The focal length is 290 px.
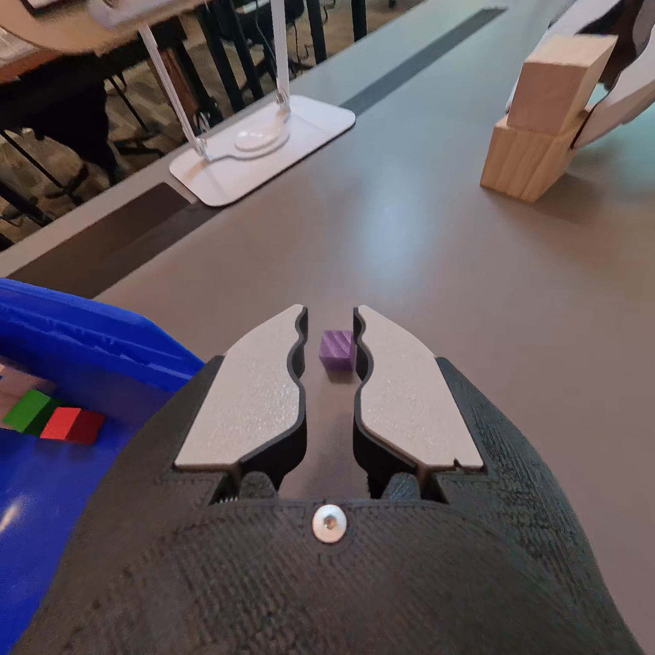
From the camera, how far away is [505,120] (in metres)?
0.220

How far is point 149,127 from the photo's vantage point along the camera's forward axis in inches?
94.23

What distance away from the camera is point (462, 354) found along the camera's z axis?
185 mm

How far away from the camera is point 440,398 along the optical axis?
7.9 centimetres

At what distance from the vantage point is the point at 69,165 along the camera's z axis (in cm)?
226.1

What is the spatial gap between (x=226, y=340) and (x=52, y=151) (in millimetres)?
3535

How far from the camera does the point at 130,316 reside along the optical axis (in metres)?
0.118

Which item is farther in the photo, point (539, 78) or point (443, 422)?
point (539, 78)

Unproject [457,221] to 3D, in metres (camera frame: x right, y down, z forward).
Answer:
(0.113, -0.091, 0.246)

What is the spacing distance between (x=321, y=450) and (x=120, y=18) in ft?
1.118

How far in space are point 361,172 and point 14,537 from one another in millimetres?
398

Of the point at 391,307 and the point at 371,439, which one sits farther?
the point at 391,307

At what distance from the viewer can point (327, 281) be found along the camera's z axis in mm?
240

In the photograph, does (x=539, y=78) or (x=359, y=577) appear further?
(x=539, y=78)

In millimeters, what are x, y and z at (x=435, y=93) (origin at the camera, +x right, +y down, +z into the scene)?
(139, -299, 366)

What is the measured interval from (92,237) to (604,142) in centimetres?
54.8

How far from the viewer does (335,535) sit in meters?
0.051
